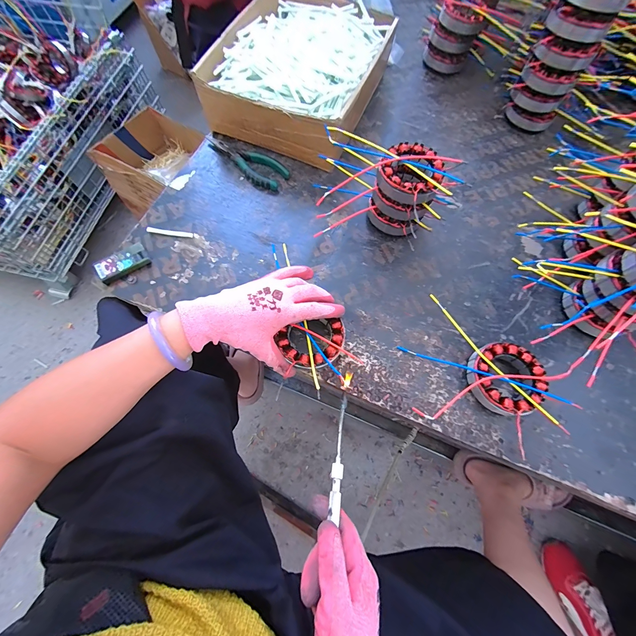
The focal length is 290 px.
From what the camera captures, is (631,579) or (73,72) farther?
(73,72)

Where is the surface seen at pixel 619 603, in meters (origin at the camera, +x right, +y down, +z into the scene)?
(0.587, 0.555, 0.567)

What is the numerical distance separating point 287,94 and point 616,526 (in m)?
1.108

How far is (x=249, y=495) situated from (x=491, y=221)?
57.4 centimetres

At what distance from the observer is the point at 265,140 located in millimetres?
488

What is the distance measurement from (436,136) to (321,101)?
0.793ft

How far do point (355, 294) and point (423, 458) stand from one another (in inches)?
26.06

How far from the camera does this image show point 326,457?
0.841 meters

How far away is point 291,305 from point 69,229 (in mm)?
995

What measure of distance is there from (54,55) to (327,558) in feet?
4.400

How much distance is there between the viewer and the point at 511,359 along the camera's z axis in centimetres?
37.4

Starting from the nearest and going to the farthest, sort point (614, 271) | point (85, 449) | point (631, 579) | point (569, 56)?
point (85, 449) → point (614, 271) → point (569, 56) → point (631, 579)

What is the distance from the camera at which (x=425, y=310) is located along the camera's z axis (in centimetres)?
41.3

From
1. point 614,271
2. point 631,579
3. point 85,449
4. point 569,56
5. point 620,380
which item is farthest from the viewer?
point 631,579

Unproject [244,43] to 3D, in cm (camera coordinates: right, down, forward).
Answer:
(-11.9, -44.6, 47.3)

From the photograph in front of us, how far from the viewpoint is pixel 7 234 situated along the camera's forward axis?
0.767 meters

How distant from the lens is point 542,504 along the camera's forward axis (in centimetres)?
61.7

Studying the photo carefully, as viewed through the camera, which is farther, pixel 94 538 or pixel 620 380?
pixel 620 380

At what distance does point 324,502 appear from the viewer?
299mm

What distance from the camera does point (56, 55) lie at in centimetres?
82.2

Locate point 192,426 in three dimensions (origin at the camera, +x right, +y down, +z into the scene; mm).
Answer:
(-146, 126, 337)

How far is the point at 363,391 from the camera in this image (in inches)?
14.56
